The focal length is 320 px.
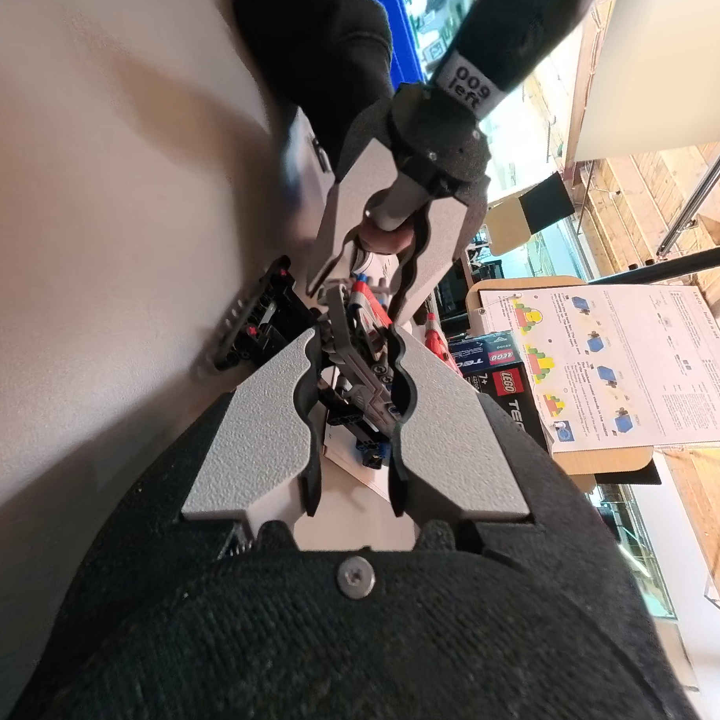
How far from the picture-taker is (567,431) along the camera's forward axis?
0.49 metres

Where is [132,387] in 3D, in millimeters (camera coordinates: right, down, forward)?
(-81, 10, 111)

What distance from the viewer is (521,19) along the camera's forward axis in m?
0.14

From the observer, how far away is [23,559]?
78 millimetres

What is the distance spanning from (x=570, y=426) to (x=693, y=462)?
6428 millimetres

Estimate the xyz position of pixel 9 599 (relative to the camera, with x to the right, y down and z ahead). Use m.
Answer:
(-0.084, 0.058, 0.075)

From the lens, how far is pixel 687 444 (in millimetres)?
496

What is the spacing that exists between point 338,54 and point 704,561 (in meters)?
7.31

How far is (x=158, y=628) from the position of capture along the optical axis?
44 mm

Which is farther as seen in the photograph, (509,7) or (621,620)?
(509,7)

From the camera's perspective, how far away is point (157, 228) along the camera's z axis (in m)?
0.13

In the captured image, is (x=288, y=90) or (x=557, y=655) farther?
(x=288, y=90)

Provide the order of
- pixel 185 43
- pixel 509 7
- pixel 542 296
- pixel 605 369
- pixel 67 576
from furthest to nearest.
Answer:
pixel 542 296 > pixel 605 369 > pixel 185 43 > pixel 509 7 > pixel 67 576

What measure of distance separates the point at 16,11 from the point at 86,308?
0.338 ft

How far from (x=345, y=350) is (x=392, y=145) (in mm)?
146

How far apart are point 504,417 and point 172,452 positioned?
8.4 centimetres

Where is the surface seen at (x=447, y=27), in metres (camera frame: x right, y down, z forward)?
(1.055, -4.057, 3.850)

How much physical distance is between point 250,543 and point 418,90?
0.25 metres

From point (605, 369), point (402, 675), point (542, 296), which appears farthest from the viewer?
point (542, 296)

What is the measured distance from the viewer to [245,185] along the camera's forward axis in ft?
0.65

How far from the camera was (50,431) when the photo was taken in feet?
0.29

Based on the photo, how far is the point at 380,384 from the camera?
147 millimetres
